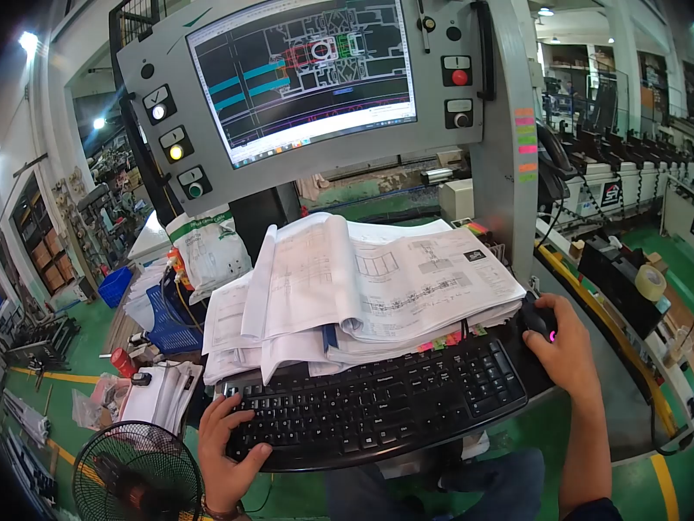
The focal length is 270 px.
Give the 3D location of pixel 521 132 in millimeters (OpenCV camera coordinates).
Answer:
(295, -222, 346)

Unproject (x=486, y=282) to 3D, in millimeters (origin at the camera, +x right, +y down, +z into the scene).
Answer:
(215, 34, 371)

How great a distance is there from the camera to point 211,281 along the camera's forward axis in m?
0.679

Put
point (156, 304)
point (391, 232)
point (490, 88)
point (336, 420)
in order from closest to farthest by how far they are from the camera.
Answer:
1. point (336, 420)
2. point (490, 88)
3. point (391, 232)
4. point (156, 304)

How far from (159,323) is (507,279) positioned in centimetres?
112.9

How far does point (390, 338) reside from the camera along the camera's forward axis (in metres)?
0.340

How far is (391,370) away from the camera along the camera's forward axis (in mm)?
341

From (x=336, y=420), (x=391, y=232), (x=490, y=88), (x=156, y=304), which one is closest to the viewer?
(x=336, y=420)

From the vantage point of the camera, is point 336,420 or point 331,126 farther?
point 331,126

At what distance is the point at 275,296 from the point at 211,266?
1.240ft

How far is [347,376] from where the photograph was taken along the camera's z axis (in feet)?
1.145

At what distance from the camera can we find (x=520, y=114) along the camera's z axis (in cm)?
33.3

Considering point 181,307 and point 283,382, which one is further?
point 181,307

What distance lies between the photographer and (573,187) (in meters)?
1.621

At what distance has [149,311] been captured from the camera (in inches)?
32.07

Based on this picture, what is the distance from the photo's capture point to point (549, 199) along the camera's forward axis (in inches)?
16.56

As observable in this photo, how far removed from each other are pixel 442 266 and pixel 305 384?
28.4 centimetres

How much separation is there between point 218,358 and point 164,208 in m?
0.568

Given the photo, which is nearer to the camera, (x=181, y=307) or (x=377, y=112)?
(x=377, y=112)

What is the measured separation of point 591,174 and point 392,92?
2.486 m

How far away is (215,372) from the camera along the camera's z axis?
1.294 feet

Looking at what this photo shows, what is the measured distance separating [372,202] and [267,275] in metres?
3.590

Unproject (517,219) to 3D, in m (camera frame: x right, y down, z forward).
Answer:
(0.323, -0.080, 0.429)
